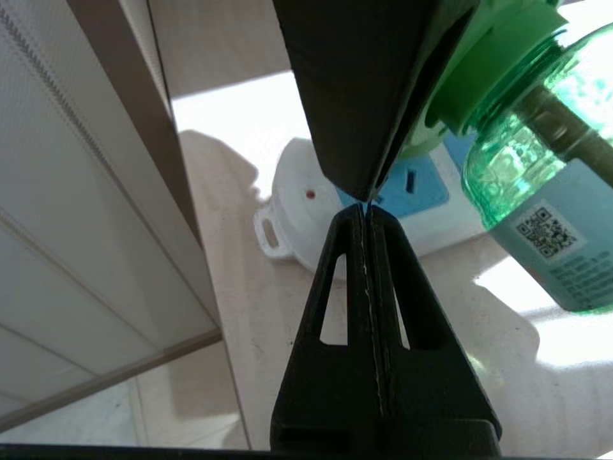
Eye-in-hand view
Query: How much farther away does the point at <129, 428> sit than the point at <442, 200>? Roughly is fine. Spell it out.
Result: Sixty-six centimetres
Query: Tell me how far it is between the point at <442, 200> and the point at <239, 225>. Roughly is fine. Spell it out.
Result: Nine centimetres
Query: Camera-to-point at <136, 96> range? Roughly is fine. Spell it out.
Result: Twenty centimetres
Query: what is distance between the point at <133, 210> and the point at <244, 161>
Roughly is fine. Spell it out.
Result: Thirty-five centimetres
Query: What's the camera depth reading for the point at <133, 210>? Roughly is fine. Spell it out.
Result: Fifty-one centimetres
Query: Depth reading at the point at <13, 153>? Roughly is fine. Spell it out.
Result: Thirty-nine centimetres
Query: How far away from the viewer does the point at <244, 161> sit? Roughly is fine. Spell it out.
Result: Twenty-one centimetres
Query: What's the length of the vector from the point at <136, 96> to the point at <13, 153>? Roughly is fine. Spell it out.
Result: Twenty-seven centimetres
